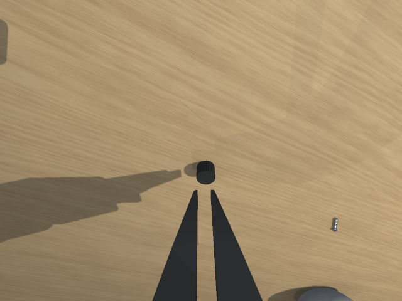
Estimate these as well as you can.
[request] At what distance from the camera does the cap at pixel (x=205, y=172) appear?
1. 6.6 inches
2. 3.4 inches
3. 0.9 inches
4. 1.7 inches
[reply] 1
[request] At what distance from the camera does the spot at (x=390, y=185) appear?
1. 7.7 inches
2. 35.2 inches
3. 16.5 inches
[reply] 1
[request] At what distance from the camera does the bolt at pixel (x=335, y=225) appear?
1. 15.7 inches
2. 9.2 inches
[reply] 2
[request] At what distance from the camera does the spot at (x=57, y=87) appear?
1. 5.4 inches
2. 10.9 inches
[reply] 1
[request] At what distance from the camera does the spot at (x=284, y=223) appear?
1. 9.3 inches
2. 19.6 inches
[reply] 1
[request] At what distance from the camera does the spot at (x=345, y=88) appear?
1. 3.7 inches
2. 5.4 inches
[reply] 2
